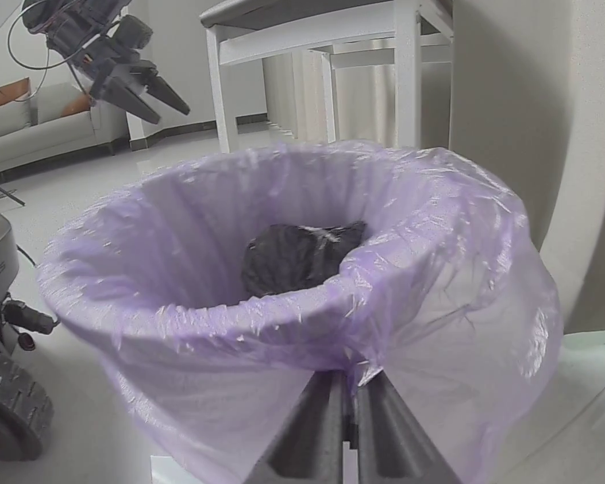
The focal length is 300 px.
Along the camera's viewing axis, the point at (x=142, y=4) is 84.8 inches out.
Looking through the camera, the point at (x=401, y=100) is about 12.1 inches away.
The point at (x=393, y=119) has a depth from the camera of 29.3 inches.
